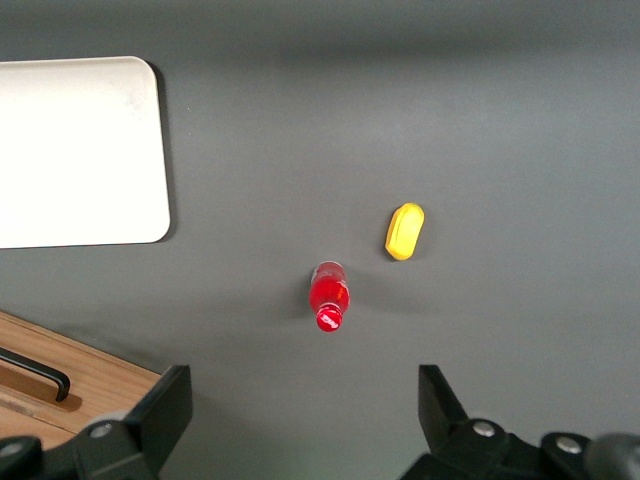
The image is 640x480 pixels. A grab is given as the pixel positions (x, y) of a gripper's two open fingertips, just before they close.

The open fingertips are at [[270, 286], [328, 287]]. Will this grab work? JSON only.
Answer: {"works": false, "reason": "misses"}

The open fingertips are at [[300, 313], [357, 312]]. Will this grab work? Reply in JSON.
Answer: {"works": true}

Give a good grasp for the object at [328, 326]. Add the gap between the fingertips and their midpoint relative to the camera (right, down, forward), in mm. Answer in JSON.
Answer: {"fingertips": [[307, 313], [349, 310]], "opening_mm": 48, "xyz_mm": [5, 82, 443]}

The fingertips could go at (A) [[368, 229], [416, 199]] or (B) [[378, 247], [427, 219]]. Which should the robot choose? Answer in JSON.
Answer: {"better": "B", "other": "slips"}

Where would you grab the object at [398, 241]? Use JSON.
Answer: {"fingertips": [[383, 214], [419, 246]]}

